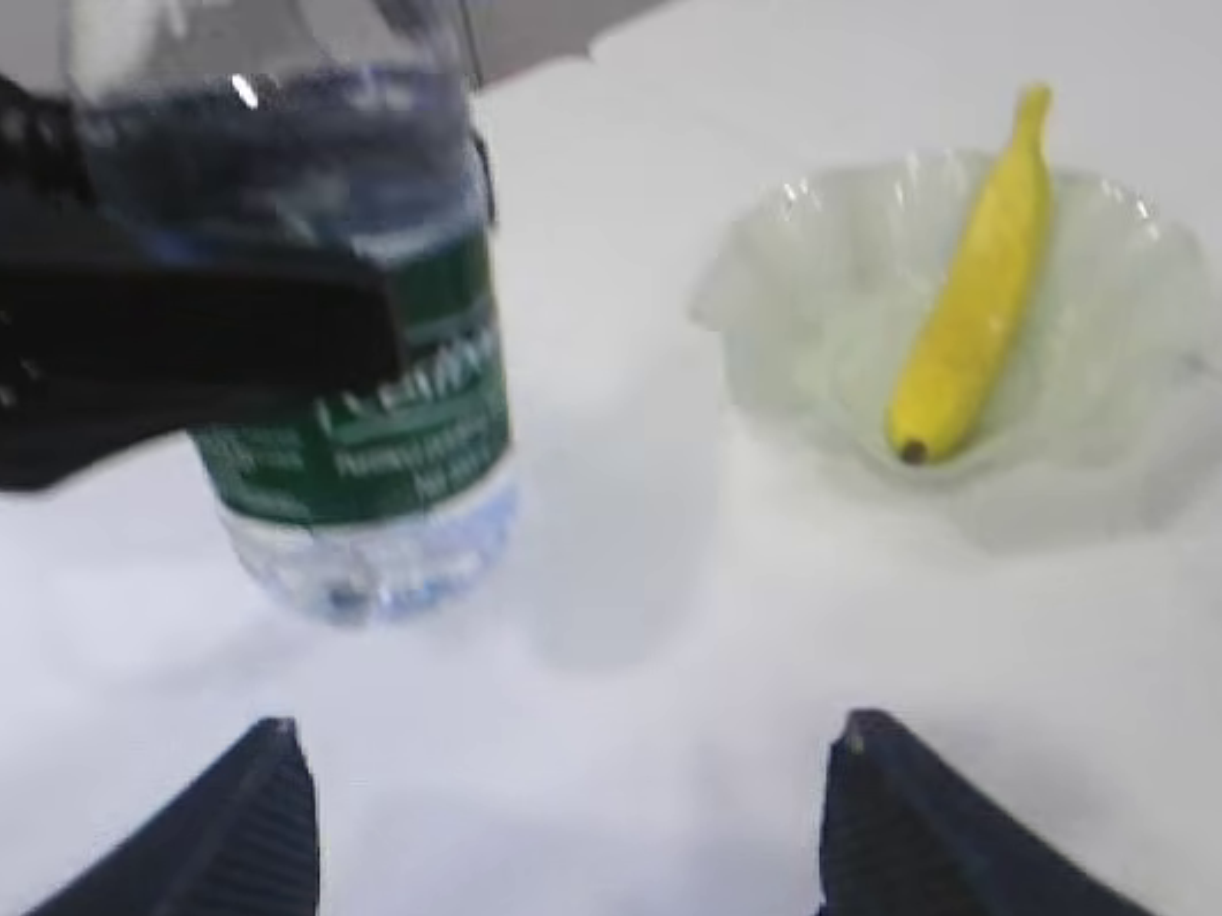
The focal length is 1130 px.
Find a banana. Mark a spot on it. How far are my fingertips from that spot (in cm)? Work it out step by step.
Where the fingertips would meet: at (563, 745), depth ~ 12.1 cm
Banana: at (967, 277), depth ~ 54.0 cm
Ahead = object depth - fingertip depth = 54.0 - 12.1 = 41.9 cm
Right of the fingertips ~ 18.8 cm
Down from the fingertips ~ -13.6 cm
Total distance = sqrt(ahead**2 + right**2 + down**2) = sqrt(41.9**2 + 18.8**2 + (-13.6)**2) = 47.9 cm
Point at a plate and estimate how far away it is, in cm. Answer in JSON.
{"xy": [825, 288], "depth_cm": 59.2}
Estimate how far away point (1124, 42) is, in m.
0.74
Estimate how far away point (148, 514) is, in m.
0.57
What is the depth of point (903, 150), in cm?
68.9
